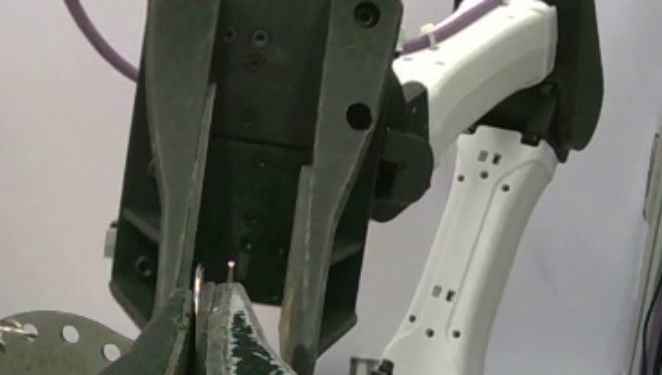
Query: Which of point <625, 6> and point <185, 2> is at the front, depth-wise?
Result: point <185, 2>
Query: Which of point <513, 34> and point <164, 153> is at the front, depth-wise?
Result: point <164, 153>
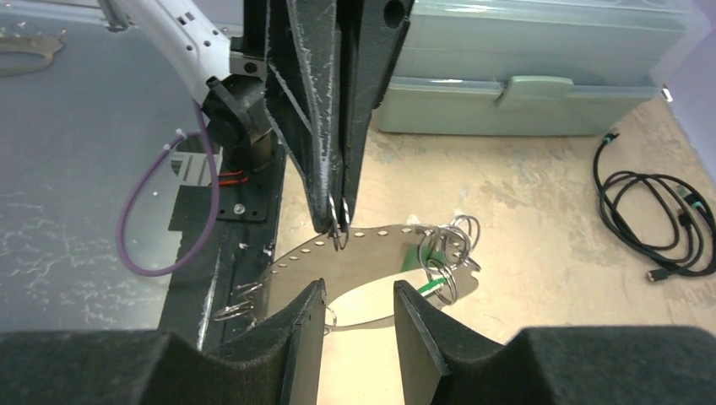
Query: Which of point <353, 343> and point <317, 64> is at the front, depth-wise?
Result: point <317, 64>
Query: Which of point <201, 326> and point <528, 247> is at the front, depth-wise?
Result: point <201, 326>
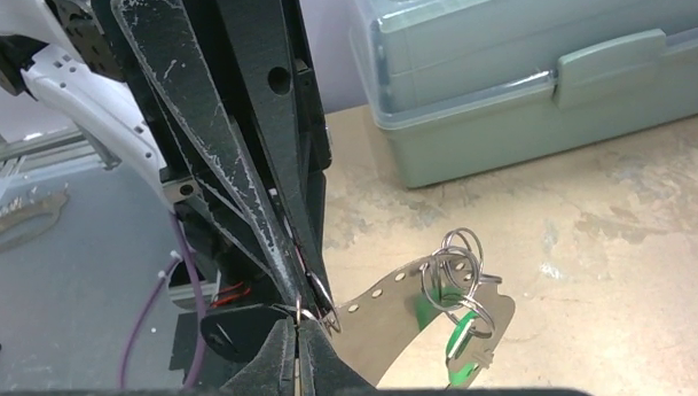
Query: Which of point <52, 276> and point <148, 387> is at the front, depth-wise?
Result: point <148, 387>
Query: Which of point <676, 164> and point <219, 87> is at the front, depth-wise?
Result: point <219, 87>
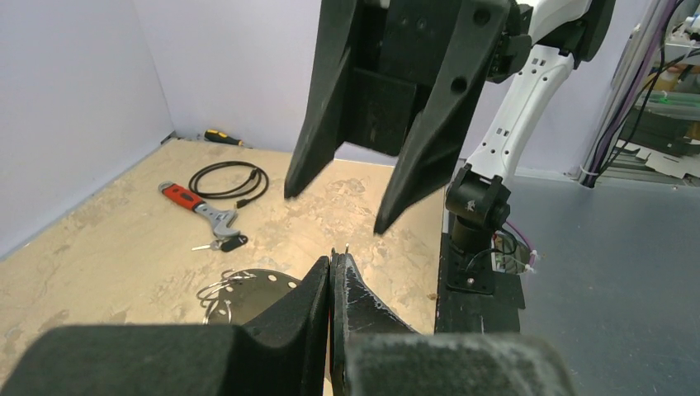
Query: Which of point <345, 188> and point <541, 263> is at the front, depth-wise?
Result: point <541, 263>
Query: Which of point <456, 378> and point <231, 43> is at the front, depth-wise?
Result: point <456, 378>
